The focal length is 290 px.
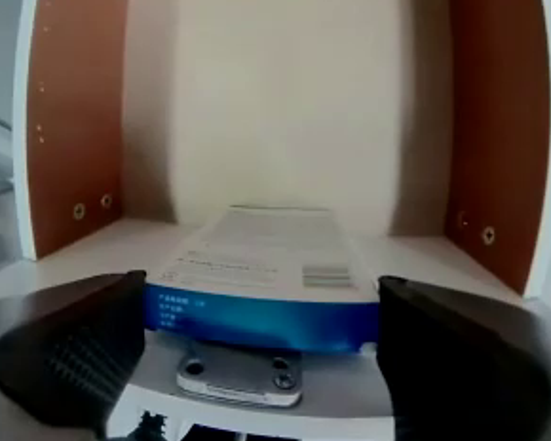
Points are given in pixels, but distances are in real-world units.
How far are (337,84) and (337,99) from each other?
12mm

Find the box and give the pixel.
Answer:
(261, 286)

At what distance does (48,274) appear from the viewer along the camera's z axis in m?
0.150

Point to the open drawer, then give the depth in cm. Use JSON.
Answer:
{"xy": [82, 80], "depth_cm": 16.2}

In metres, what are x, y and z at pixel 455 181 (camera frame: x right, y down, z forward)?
(0.144, -0.024, 0.212)

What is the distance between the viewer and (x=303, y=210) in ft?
0.771

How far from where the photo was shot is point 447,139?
0.207 meters

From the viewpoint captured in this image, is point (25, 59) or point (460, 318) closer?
point (460, 318)

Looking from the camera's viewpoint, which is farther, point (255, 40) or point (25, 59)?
point (255, 40)

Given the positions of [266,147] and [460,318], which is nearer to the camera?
[460,318]

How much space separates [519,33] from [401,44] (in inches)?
3.56

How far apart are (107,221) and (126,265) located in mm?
86

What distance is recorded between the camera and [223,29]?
0.618 ft

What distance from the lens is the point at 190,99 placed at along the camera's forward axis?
0.692 ft

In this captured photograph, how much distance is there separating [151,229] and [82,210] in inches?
2.23

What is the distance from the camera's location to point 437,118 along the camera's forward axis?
0.202m

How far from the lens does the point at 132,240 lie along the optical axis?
20.4cm

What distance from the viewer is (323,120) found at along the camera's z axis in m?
0.209

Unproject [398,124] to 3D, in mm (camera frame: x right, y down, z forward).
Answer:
(97, -70, 206)
